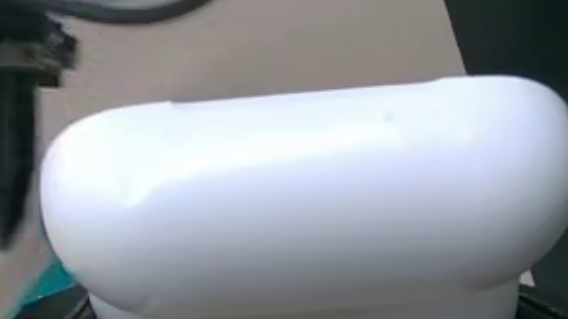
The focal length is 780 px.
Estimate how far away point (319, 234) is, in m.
0.072
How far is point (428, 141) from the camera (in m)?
0.072
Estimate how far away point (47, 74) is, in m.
0.327
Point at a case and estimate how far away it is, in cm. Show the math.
Position in the image: (316, 255)
Endpoints: (89, 292), (544, 253)
Span in the image = sqrt((544 - 89)^2 + (292 - 253)^2) = 457 px
Real span: about 4.5 cm
Distance = focal length * real span / span in the image = 780 * 4.5 / 457 = 7.7 cm
